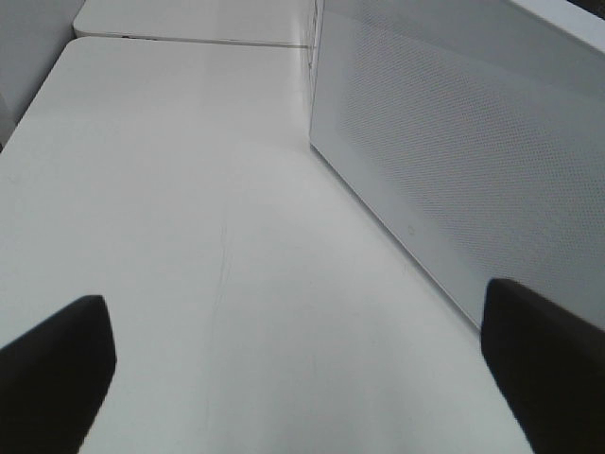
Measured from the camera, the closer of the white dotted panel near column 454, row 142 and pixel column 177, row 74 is the white dotted panel near column 454, row 142.
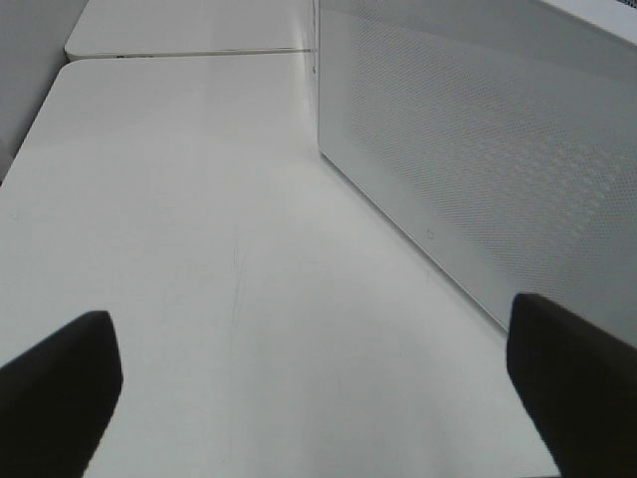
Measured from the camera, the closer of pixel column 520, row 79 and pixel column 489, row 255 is pixel column 520, row 79.
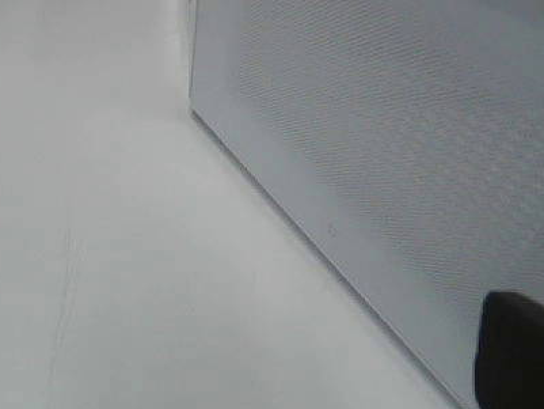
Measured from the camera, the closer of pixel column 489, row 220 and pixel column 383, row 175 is pixel column 489, row 220.
